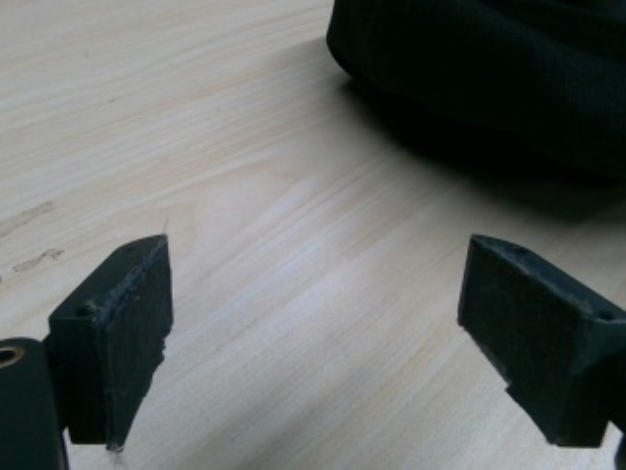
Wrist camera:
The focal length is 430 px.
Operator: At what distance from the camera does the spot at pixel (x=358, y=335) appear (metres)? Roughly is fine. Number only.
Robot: 0.16
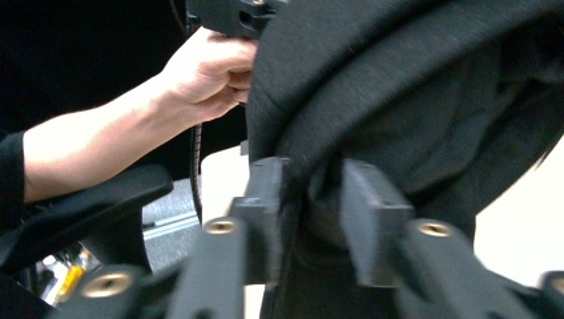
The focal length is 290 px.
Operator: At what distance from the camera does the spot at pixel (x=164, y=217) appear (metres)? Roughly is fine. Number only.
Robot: 1.46
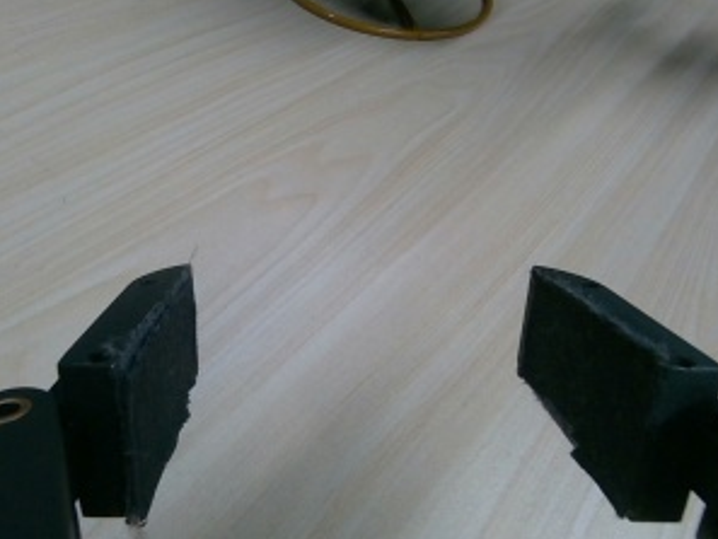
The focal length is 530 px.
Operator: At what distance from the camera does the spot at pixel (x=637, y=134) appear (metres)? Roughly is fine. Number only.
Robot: 0.32
